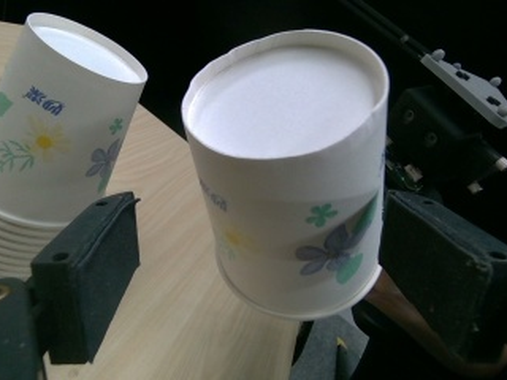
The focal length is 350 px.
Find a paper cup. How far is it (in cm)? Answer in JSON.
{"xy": [43, 151], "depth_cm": 14.6}
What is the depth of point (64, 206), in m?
0.166
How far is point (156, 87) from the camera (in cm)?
110.4
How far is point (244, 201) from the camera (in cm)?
10.2
